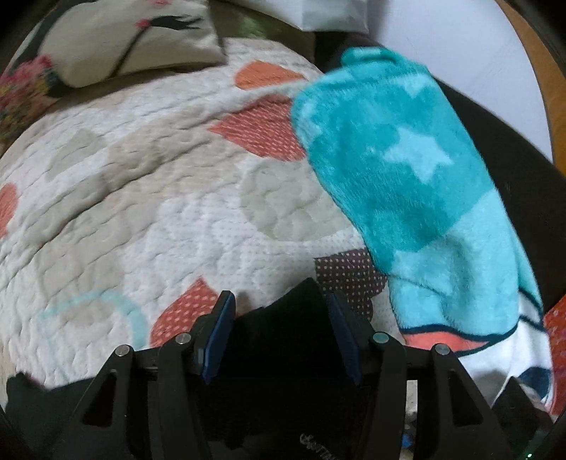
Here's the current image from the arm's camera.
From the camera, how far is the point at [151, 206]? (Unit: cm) 13.6 cm
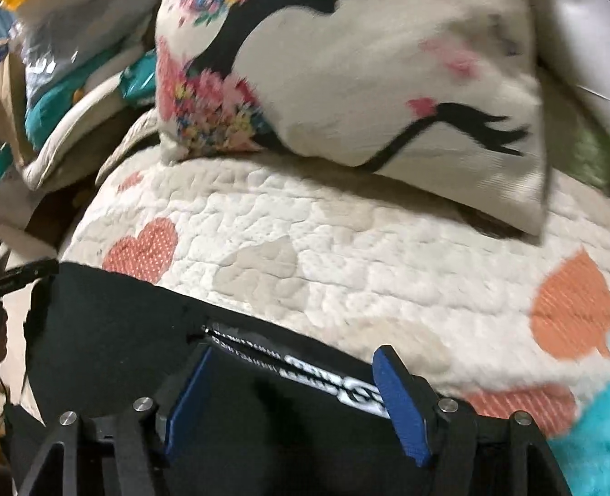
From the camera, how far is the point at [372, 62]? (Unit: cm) 13.0 cm
